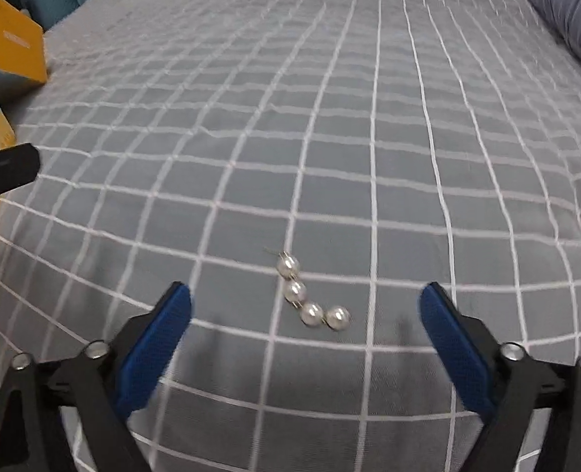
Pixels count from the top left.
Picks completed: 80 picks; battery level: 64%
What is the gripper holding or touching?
Nothing
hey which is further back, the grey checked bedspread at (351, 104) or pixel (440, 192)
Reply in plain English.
My answer is the grey checked bedspread at (351, 104).
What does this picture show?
A short string of pearl-like beads lies on a grey cloth with white grid lines, with two gripper fingers in the foreground.
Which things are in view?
A short row of pearly beads, a grey checked cloth, two gripper fingers, and part of a yellow object and a dark object at the left edge.
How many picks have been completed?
80 picks
